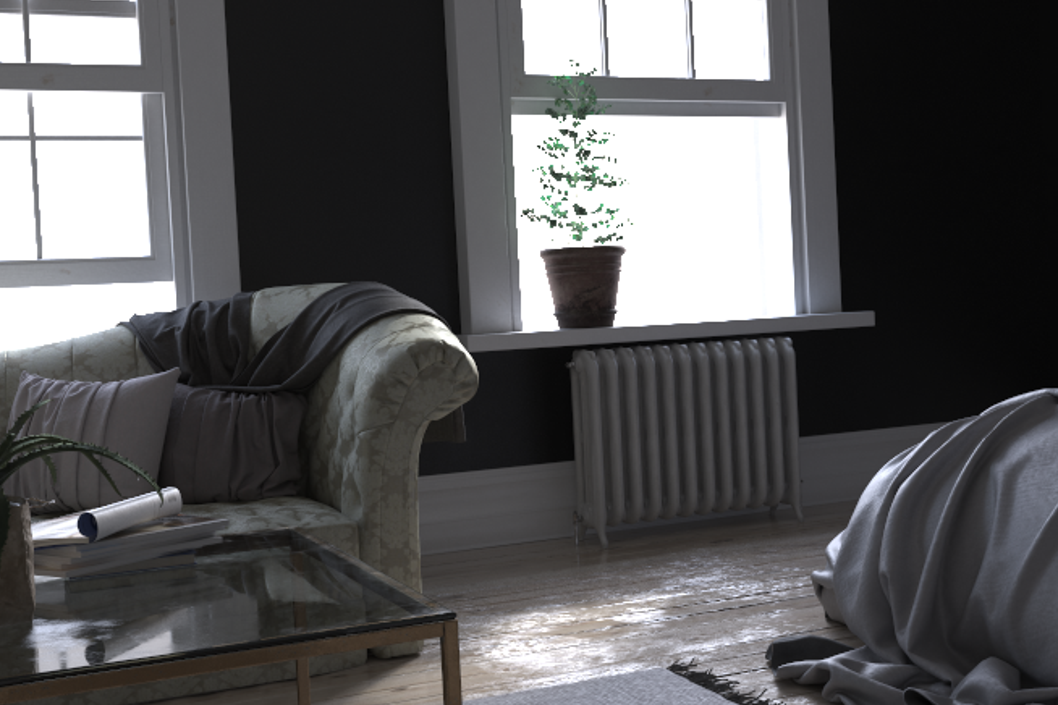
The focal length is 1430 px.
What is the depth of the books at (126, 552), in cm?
278.2
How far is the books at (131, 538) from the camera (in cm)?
277.4
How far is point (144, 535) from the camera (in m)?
2.772
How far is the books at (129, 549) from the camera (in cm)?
277.3
